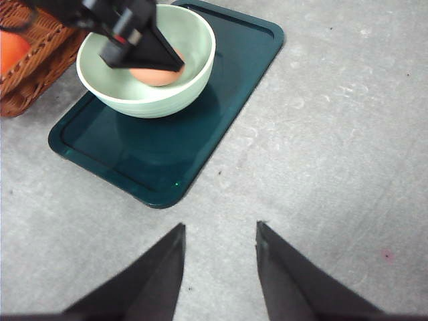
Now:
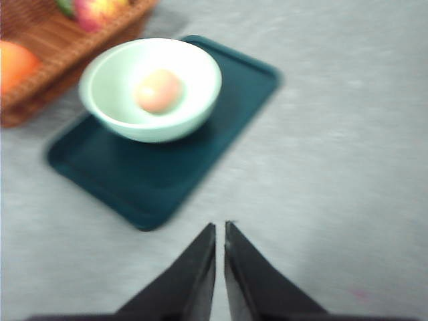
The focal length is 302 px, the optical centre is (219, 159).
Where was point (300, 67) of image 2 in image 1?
[303, 20]
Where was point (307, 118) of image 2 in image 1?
[315, 75]
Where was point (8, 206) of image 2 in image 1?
[21, 195]
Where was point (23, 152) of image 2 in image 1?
[28, 141]
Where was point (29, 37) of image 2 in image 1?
[17, 20]
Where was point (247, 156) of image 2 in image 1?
[254, 123]
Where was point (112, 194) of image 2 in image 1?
[121, 174]
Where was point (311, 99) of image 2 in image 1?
[318, 55]
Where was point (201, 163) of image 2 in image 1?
[207, 135]
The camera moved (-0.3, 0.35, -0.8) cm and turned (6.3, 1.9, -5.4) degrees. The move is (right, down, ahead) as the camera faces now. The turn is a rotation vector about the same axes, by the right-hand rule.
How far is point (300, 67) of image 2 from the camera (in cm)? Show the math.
Same point in image 1: (303, 20)
Lens distortion: small
Corrected for the turn = (303, 20) rotated by (-6.3, -1.9, 5.4) degrees = (300, 67)
Shift in x = 300 - 300 = 0 px, too small to triangulate
Depth by eye ≈ 42.6 cm
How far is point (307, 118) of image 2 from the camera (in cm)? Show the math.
Same point in image 1: (315, 75)
Lens distortion: small
Corrected for the turn = (315, 75) rotated by (-6.3, -1.9, 5.4) degrees = (308, 119)
Shift in x = 308 - 307 = 1 px, too small to triangulate
Depth by eye ≈ 37.3 cm
